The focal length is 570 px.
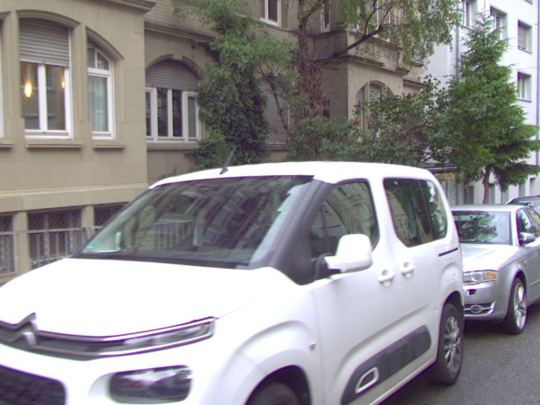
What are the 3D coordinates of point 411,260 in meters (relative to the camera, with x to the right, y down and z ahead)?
(0.96, 0.39, 4.23)

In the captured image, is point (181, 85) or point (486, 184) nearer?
point (181, 85)

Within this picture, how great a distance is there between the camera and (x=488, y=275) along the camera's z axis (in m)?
6.68

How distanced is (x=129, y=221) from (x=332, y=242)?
4.78 ft

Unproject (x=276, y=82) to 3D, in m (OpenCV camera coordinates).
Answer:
(0.13, -2.70, 13.48)

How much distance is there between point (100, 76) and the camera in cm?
998

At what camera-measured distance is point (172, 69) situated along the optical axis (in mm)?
12939

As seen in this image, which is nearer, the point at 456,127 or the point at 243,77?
the point at 456,127

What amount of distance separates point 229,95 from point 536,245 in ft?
21.4

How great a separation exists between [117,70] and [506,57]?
1095 inches

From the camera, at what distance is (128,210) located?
399cm

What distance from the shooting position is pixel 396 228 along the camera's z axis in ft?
13.5

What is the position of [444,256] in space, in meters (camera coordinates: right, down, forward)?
(1.36, 0.41, 4.87)

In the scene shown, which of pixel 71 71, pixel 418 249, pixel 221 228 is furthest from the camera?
pixel 71 71

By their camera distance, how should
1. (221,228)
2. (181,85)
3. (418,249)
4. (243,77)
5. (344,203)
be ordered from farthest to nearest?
(243,77)
(181,85)
(221,228)
(418,249)
(344,203)

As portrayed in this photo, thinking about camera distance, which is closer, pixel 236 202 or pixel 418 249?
pixel 418 249

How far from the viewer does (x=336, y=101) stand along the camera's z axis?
57.8 ft

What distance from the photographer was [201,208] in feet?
15.8

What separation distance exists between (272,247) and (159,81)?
26.7 feet

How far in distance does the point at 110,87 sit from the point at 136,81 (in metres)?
0.51

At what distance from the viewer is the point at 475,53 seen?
90.3ft

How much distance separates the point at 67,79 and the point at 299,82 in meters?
6.50

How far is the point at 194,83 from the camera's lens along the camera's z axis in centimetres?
1362
